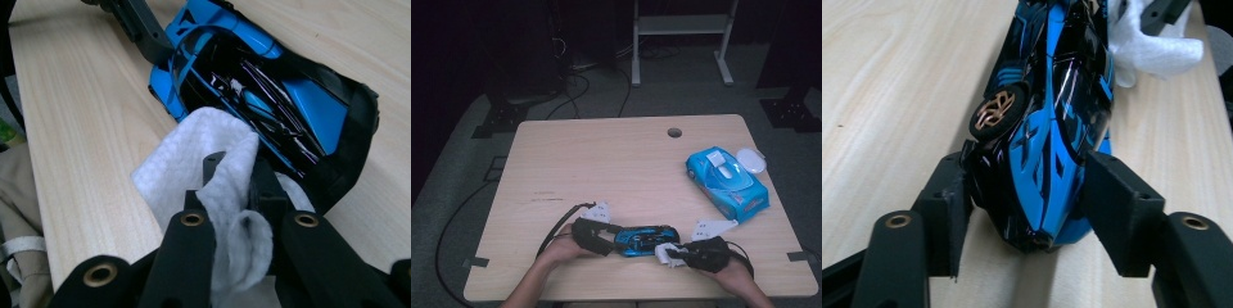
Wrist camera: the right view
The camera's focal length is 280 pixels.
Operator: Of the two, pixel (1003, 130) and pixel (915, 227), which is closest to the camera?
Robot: pixel (915, 227)
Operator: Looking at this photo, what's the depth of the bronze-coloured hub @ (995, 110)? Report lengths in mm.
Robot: about 89 mm
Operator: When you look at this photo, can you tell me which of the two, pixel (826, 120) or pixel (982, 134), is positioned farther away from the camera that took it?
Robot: pixel (826, 120)
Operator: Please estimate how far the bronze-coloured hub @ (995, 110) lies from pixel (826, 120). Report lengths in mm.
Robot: about 98 mm
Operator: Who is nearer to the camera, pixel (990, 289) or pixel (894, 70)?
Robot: pixel (990, 289)
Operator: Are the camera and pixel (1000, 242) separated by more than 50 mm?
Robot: yes
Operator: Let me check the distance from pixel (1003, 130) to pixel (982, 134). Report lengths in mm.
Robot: about 7 mm
